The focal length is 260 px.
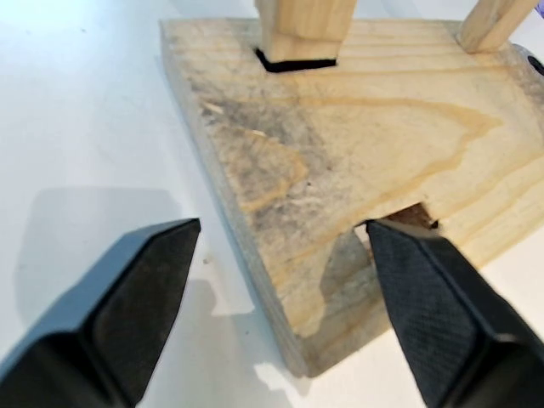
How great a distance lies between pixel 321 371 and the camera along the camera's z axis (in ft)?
0.278

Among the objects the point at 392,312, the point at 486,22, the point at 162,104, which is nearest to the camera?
the point at 392,312

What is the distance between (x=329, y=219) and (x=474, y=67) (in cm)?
18.3

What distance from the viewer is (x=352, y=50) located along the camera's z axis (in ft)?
0.495

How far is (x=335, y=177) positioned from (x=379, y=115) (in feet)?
0.168

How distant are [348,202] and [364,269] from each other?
2.8cm

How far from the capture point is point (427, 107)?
14.8cm

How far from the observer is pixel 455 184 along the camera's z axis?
0.127 m

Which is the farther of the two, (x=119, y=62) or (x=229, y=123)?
(x=119, y=62)

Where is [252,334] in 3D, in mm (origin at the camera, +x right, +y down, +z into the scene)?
(-9, 49, 107)

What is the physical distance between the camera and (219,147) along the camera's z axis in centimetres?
10.6

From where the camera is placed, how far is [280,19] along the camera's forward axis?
118 mm

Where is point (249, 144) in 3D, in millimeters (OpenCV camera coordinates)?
(-11, -30, 109)

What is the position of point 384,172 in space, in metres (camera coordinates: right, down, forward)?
(0.051, -0.021, 0.120)

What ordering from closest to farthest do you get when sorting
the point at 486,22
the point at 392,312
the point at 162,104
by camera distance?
the point at 392,312 → the point at 162,104 → the point at 486,22

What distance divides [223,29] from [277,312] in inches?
5.46

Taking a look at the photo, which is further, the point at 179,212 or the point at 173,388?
the point at 179,212

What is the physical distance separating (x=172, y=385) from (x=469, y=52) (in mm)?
280

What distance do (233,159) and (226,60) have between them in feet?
0.184

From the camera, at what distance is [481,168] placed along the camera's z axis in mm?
137

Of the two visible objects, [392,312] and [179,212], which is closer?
[392,312]

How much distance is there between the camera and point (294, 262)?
0.094m

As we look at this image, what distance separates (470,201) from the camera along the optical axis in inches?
4.93
